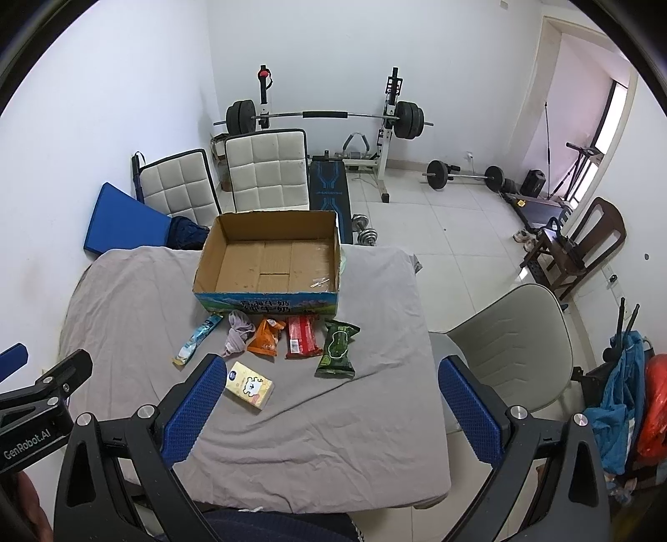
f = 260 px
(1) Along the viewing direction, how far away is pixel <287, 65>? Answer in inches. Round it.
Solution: 57 inches or so.
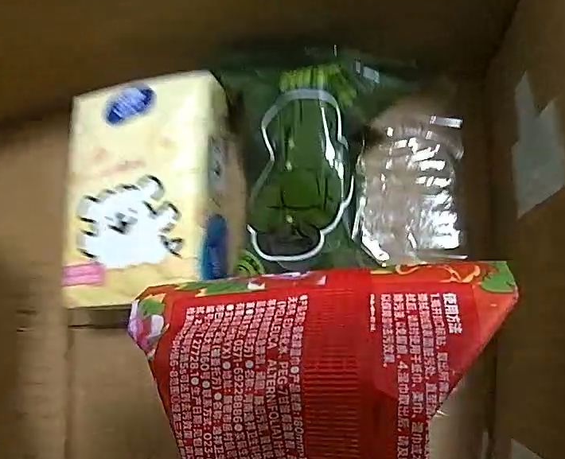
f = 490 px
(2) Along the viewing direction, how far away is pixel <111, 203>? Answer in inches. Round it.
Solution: 7 inches or so.
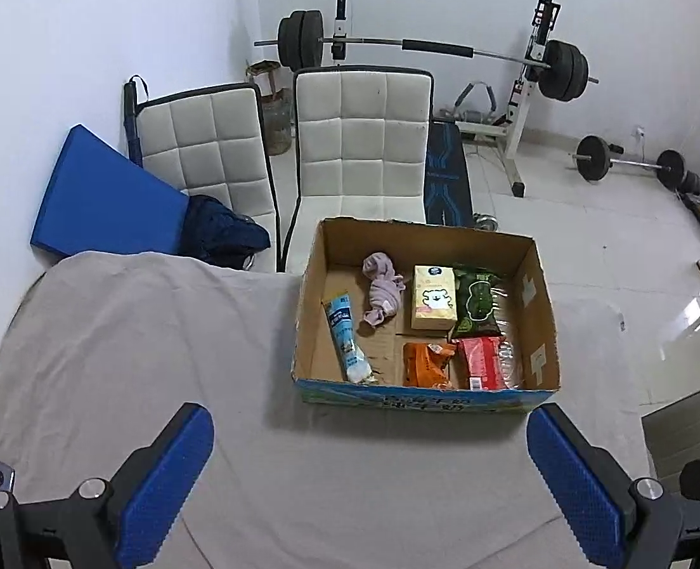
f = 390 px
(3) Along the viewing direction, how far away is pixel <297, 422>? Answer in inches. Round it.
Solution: 19 inches or so.
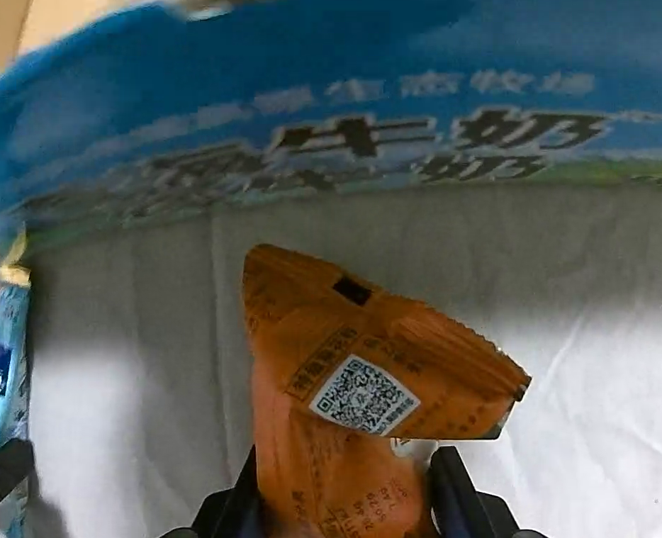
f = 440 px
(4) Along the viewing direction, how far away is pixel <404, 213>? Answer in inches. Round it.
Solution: 5 inches or so.
